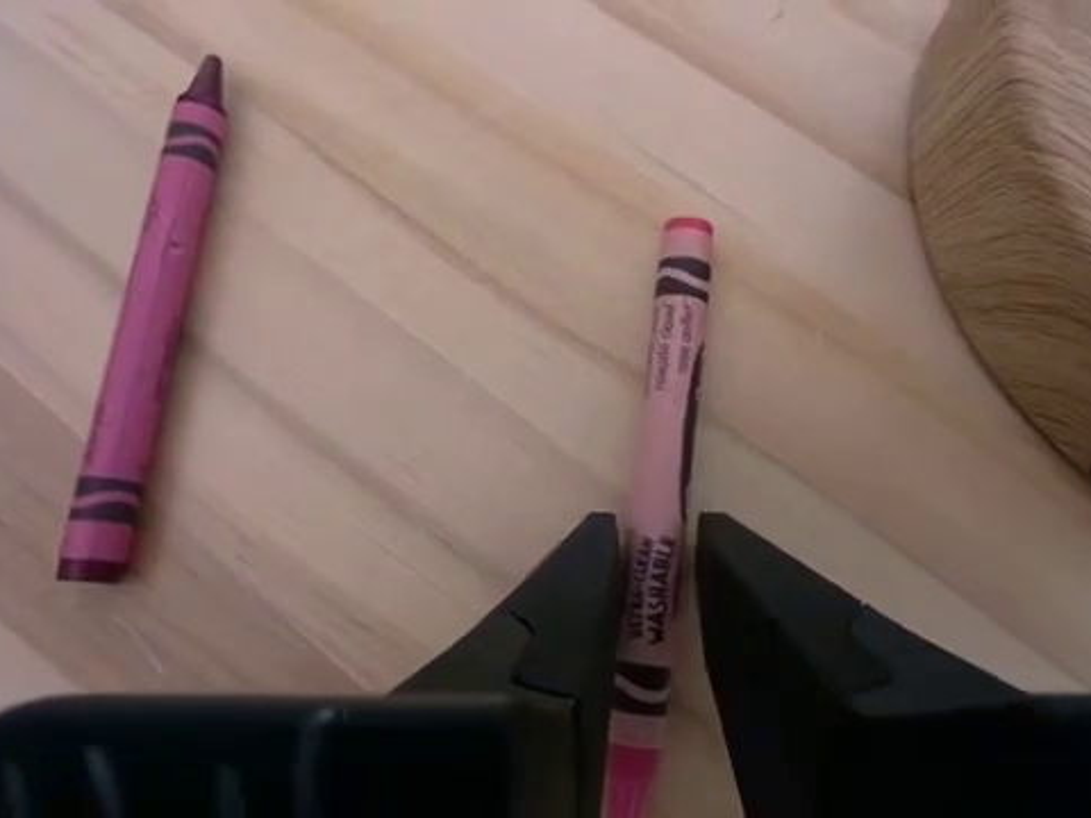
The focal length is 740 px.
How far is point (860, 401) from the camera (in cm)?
10.8
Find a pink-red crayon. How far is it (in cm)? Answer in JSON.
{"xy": [94, 555], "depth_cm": 10.2}
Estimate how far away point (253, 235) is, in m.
0.118
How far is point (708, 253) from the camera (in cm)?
11.2
